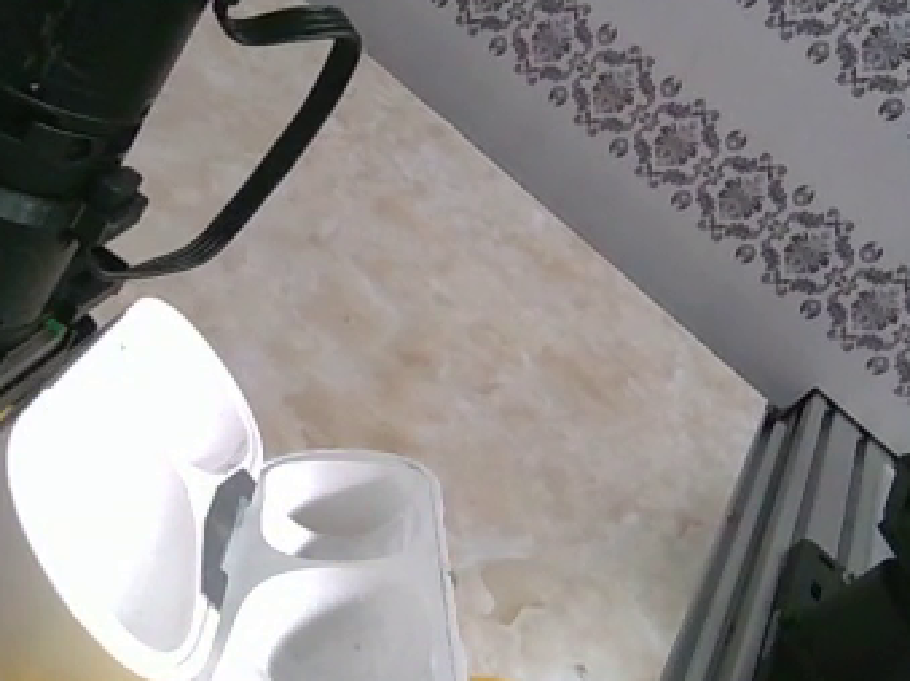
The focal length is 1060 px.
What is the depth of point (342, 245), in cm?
56.3
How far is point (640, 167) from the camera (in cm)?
77.5
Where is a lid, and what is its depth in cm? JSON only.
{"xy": [73, 567], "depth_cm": 7.0}
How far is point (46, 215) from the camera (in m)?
0.22
